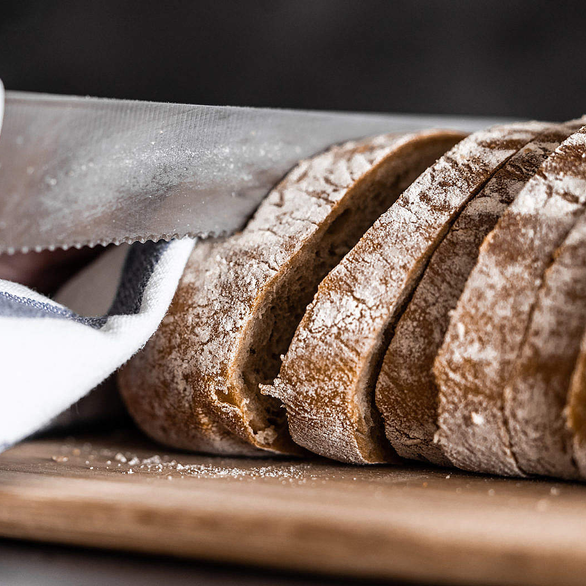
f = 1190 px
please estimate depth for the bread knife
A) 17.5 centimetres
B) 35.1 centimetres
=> B
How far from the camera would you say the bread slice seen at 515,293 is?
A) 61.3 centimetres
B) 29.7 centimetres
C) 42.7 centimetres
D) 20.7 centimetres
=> B
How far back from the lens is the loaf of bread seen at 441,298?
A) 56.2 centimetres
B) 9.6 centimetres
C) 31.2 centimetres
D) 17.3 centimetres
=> C
